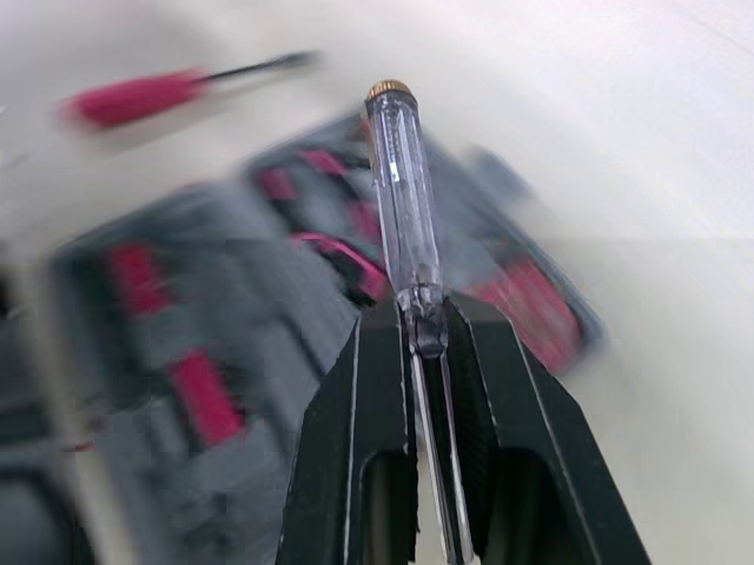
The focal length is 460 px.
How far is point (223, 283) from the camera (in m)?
0.25
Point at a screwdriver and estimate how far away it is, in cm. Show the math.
Position in the image: (121, 102)
Endpoints: (73, 115), (315, 54)
Apparent size = sqrt((315 - 73)**2 + (115 - 54)**2) = 250 px
Physical size ~ 17.5 cm
Distance from the camera = focal length * physical size / apparent size = 460 * 17.5 / 250 = 32.2 cm
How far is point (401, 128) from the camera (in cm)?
10.6
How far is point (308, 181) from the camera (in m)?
0.28
